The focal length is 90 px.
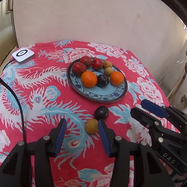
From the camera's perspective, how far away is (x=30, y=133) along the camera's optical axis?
10.4 centimetres

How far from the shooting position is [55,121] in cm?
13.0

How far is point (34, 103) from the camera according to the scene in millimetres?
136

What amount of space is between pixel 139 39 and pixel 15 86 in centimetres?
57.5

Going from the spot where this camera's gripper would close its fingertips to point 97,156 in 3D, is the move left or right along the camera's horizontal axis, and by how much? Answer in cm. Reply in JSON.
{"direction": "right", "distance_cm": 2.8}

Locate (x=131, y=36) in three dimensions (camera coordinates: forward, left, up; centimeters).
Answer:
(35.5, -20.7, 29.4)

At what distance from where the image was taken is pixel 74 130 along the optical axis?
13.1cm

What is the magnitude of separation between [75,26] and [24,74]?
25.8 centimetres

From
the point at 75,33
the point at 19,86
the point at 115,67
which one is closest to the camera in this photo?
the point at 19,86

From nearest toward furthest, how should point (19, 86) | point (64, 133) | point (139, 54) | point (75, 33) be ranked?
point (64, 133)
point (19, 86)
point (75, 33)
point (139, 54)

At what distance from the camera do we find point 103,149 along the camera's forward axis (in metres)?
0.12

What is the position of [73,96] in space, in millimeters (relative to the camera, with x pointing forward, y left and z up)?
(167, 39, -5)

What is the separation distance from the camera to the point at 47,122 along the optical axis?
0.12m

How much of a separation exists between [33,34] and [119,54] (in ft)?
1.21

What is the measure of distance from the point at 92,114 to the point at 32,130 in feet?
0.36

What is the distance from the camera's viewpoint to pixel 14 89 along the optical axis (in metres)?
0.14

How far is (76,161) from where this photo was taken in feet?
0.33

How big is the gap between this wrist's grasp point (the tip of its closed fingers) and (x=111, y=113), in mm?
66

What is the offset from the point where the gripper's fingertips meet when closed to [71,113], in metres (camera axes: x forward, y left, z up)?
(0.018, 0.019, 0.007)

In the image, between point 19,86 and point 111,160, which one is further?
point 19,86

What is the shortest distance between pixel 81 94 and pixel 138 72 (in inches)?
10.13

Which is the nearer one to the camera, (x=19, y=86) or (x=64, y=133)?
(x=64, y=133)

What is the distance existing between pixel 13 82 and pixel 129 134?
277 millimetres

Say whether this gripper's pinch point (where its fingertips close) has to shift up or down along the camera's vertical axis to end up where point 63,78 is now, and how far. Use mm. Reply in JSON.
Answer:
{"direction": "up", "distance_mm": 76}

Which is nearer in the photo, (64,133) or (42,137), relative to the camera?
(42,137)

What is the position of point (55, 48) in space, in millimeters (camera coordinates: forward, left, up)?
(260, 129, 163)

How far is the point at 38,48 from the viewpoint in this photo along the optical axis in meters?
0.24
